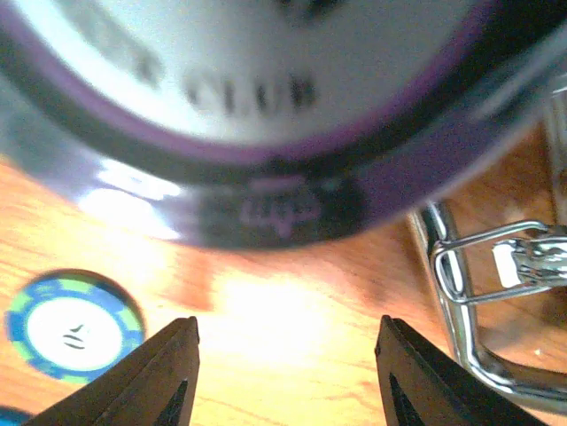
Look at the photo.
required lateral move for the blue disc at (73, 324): left
